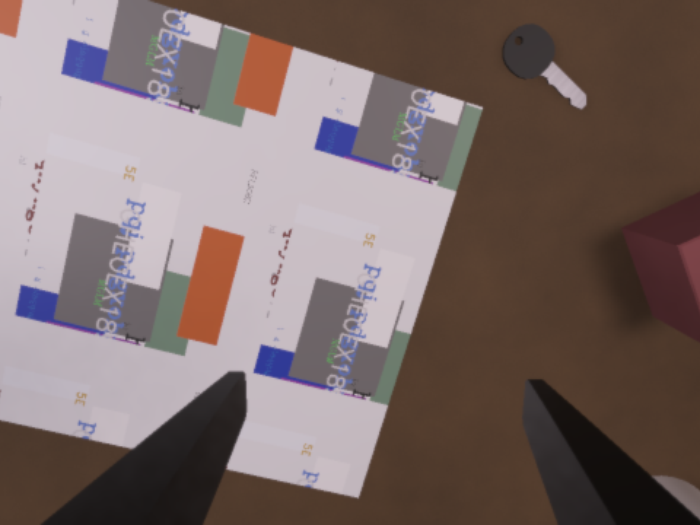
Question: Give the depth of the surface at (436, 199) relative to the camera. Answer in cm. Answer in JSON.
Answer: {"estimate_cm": 28.7}

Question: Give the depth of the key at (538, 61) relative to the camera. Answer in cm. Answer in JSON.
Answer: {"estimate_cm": 27.2}

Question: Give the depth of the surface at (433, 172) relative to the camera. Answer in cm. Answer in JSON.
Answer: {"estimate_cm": 28.4}

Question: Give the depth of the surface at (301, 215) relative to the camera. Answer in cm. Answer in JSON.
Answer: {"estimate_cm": 28.6}

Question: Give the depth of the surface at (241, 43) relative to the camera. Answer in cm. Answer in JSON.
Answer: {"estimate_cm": 26.9}

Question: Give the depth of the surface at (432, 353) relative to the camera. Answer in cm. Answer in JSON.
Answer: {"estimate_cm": 30.3}

